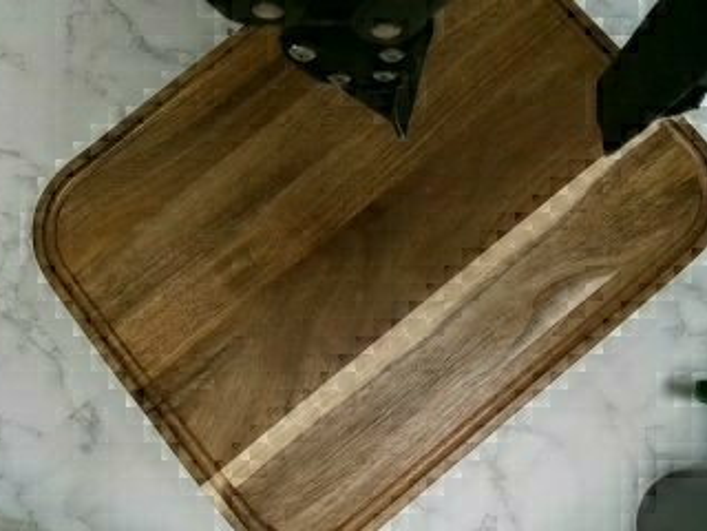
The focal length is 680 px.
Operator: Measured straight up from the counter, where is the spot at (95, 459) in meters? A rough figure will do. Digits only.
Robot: 0.00
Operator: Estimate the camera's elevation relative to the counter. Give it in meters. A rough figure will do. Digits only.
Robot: 0.46
